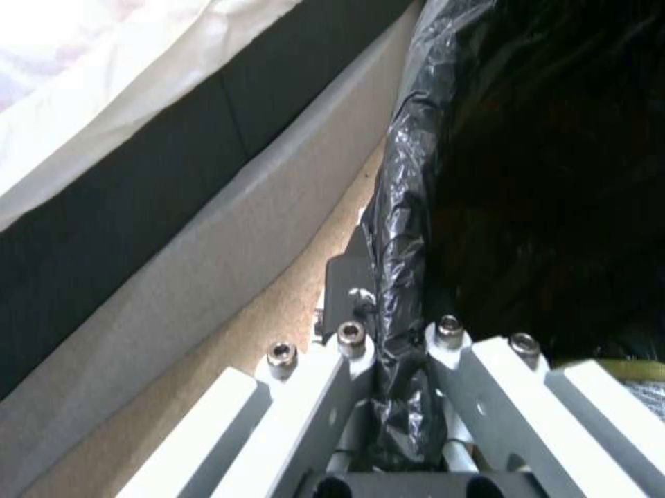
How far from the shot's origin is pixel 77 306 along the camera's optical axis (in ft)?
1.378

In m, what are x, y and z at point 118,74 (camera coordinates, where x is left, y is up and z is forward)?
(0.219, 0.140, 0.350)

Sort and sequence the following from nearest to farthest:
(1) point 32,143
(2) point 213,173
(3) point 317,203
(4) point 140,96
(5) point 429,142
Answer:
(5) point 429,142 → (1) point 32,143 → (4) point 140,96 → (2) point 213,173 → (3) point 317,203

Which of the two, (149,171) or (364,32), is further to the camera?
(364,32)

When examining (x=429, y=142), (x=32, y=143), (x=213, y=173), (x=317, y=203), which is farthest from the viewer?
(x=317, y=203)

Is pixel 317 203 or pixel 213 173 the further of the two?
pixel 317 203

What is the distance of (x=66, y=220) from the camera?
379mm

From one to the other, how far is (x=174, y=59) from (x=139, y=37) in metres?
0.045

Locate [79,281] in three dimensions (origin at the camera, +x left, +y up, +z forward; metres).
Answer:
(0.305, -0.024, 0.411)

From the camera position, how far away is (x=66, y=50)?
1.012ft

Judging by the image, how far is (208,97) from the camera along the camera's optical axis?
476 millimetres

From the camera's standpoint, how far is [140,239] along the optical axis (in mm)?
460

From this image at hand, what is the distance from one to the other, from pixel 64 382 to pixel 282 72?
47.6cm

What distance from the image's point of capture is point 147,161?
433mm

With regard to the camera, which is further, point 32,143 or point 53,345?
point 53,345

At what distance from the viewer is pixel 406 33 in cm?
80.8

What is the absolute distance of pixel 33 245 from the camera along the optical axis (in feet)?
1.184

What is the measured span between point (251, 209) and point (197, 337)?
19.5cm

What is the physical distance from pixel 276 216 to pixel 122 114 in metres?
0.267

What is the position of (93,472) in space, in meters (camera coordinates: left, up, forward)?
(0.352, -0.243, 0.505)

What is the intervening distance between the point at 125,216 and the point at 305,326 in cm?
28.5

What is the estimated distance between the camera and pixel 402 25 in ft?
2.593

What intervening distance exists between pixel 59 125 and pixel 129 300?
0.225m
